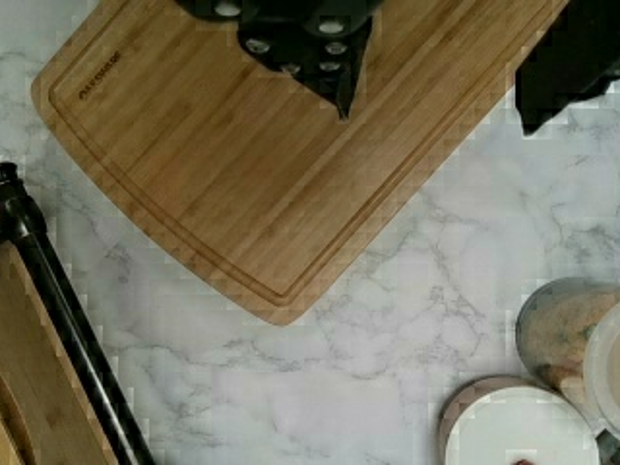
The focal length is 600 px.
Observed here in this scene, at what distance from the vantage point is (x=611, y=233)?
0.495 m

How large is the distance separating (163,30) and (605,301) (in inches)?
15.44

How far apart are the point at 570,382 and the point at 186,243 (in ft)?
0.999

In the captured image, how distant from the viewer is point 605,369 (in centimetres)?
36.1

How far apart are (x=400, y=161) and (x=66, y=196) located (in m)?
0.284

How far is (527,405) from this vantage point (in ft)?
1.425

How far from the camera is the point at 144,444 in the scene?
0.428 m

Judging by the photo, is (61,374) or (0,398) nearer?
(0,398)

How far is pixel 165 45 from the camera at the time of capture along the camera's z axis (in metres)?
0.496

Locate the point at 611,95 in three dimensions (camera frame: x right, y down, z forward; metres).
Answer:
(0.251, -0.114, 0.495)

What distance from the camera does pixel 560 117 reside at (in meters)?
0.496

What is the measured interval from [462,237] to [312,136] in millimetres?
150

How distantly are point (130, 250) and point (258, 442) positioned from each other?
0.640 feet

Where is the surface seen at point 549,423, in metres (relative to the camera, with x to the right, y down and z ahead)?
(0.174, 0.139, 0.435)

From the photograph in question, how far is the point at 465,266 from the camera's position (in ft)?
1.634

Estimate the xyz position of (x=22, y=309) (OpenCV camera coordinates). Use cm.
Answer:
(-22.3, 5.9, 47.1)

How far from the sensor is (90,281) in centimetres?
51.4

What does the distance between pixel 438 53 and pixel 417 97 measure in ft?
0.130

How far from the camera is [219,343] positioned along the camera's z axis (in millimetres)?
510

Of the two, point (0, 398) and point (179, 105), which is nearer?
point (0, 398)

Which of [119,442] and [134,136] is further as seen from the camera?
[134,136]
